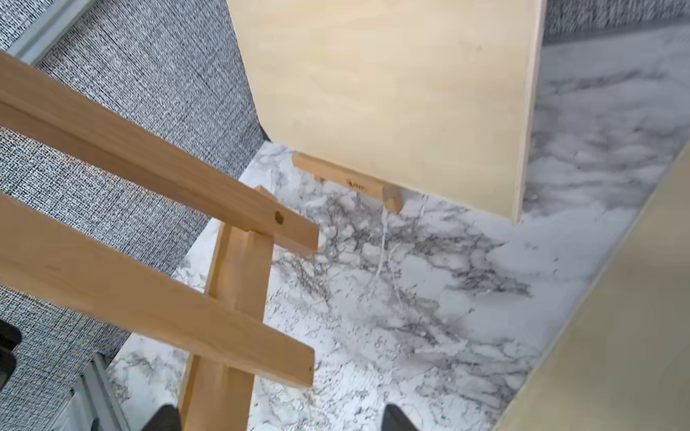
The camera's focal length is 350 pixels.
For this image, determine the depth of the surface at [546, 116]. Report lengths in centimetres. 45.7 cm
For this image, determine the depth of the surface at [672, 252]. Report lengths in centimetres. 32.1 cm
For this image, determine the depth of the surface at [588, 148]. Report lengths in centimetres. 40.9 cm
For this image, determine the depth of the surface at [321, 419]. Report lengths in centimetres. 35.9 cm
